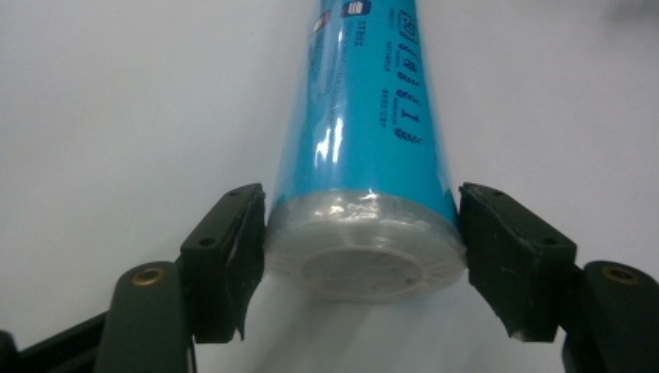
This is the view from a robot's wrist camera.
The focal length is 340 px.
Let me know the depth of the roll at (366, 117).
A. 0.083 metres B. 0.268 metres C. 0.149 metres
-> A
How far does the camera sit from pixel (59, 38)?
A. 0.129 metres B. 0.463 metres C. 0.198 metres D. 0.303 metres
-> C
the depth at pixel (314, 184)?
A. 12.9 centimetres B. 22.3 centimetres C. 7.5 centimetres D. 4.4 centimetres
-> C
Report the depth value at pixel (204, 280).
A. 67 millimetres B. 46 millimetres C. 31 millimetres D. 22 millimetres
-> A
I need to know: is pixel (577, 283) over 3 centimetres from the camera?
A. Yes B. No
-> A
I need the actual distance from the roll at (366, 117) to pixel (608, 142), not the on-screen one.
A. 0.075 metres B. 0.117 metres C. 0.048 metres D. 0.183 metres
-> D
